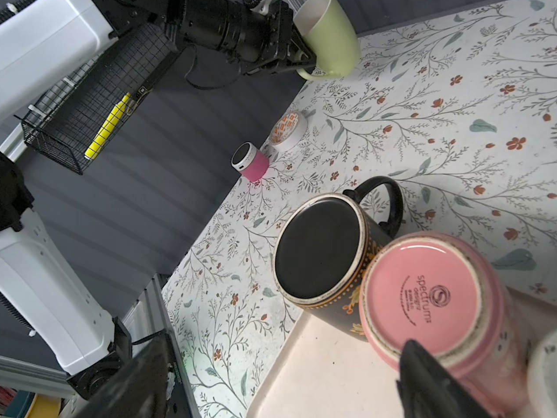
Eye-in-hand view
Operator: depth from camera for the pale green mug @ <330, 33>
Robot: Roughly 40.6cm
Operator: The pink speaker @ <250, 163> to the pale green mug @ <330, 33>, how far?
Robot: Roughly 28.4cm
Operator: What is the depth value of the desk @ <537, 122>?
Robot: Roughly 29.9cm
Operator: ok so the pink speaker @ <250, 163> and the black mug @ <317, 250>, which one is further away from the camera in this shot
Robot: The pink speaker
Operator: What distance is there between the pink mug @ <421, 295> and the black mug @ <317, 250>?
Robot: Roughly 9.8cm
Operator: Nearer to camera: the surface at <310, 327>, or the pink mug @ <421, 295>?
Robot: The pink mug @ <421, 295>
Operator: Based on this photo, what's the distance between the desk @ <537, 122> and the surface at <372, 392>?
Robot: Roughly 30.8cm
